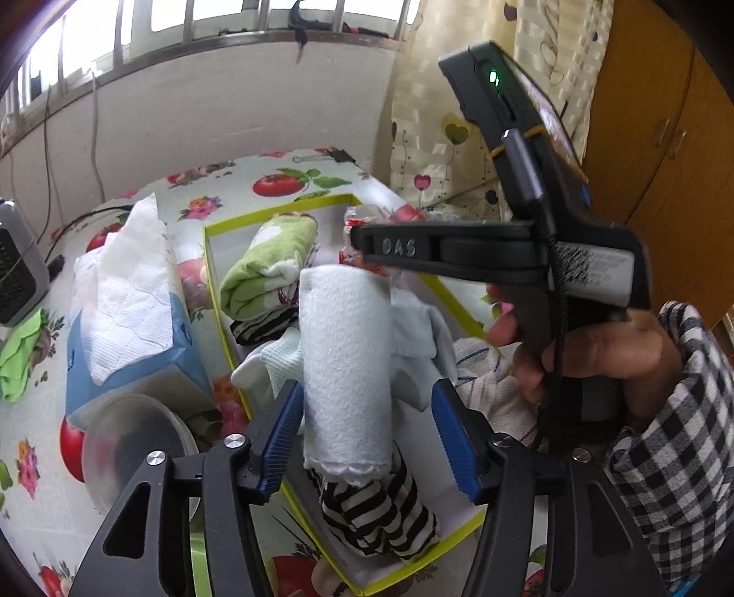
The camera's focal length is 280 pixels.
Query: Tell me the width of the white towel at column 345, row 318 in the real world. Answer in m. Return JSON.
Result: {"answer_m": 0.037}
